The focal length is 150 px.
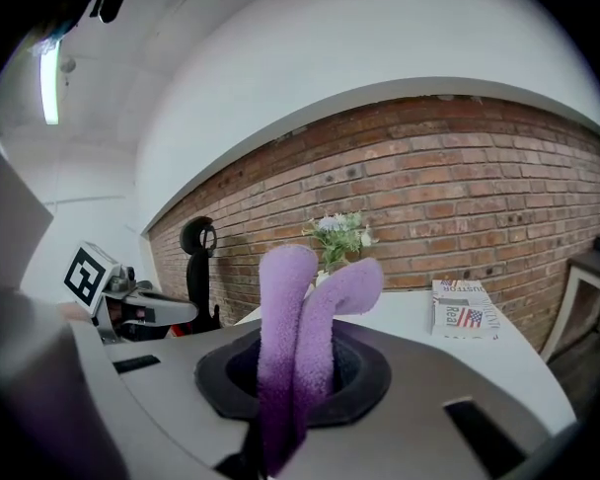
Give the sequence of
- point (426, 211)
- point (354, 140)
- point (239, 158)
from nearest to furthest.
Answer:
point (426, 211) < point (354, 140) < point (239, 158)

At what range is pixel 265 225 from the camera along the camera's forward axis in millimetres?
700

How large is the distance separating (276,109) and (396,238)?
626 millimetres

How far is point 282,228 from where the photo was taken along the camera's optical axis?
661mm

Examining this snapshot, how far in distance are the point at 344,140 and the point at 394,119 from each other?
203mm

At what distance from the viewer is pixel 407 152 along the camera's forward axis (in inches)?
16.02

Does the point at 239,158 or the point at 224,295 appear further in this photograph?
the point at 224,295

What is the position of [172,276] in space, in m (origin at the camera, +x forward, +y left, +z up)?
(1.463, 1.574, -0.440)

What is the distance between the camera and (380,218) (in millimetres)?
483

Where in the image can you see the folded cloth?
(297,318)

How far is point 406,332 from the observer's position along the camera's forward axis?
0.287 metres

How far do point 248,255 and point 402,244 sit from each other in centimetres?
71.8

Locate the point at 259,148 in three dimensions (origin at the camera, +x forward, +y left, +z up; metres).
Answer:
(0.656, 0.200, 0.453)

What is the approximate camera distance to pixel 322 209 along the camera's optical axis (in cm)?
57.1

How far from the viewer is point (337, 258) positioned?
1.492 feet

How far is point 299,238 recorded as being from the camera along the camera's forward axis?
0.631 meters

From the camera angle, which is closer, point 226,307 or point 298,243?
point 298,243

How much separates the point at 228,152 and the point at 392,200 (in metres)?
0.703
